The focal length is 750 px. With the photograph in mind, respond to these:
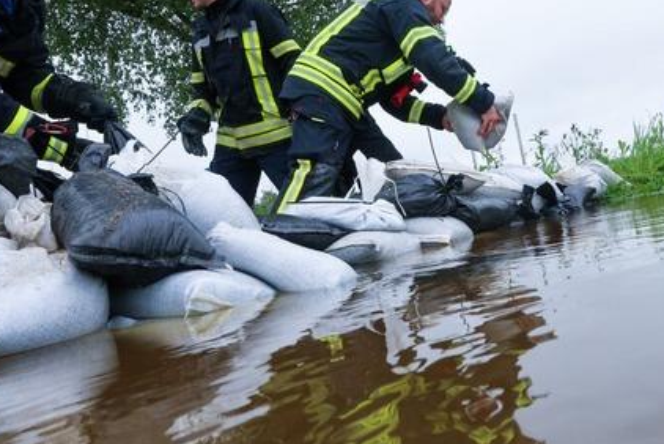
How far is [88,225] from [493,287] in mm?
1314

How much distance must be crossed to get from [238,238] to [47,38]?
977 centimetres

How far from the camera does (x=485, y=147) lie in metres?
4.44

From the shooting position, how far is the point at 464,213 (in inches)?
168

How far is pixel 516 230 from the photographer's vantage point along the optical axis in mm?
3999

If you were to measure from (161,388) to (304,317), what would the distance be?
60cm

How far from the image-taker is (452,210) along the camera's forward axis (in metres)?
4.22

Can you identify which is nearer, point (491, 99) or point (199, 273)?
point (199, 273)

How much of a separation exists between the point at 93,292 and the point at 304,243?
46.8 inches

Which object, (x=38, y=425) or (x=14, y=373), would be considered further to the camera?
(x=14, y=373)

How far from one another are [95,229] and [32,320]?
0.34 metres

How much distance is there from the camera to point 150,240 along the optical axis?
2386mm

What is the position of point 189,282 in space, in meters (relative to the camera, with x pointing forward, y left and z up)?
(2.38, 0.44, -0.19)

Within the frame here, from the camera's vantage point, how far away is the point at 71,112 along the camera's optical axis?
374 centimetres

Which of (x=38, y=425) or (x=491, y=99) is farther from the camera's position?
(x=491, y=99)

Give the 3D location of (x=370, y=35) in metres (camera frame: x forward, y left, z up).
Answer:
(4.16, -0.22, 1.05)

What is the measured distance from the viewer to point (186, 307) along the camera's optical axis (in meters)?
2.34

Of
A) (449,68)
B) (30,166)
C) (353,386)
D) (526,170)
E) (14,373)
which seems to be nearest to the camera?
(353,386)

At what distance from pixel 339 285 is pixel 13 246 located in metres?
1.10

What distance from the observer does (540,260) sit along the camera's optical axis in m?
2.14

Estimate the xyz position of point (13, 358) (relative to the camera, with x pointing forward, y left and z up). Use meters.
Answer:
(2.07, 0.84, -0.36)

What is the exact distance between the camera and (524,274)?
1.87 meters

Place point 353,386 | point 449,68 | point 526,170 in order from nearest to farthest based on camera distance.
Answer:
point 353,386
point 449,68
point 526,170
